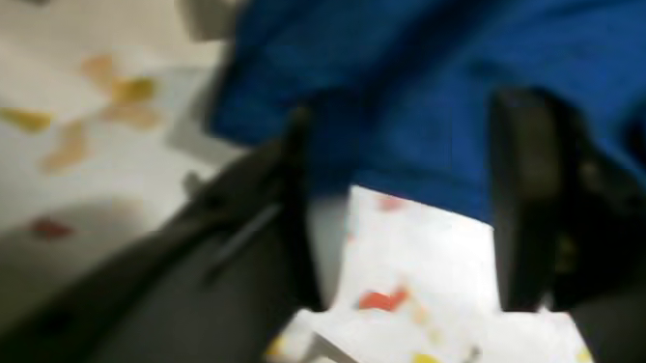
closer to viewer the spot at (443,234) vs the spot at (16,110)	The spot at (16,110)
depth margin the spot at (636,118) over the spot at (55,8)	0.9 inches
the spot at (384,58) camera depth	5.9 inches
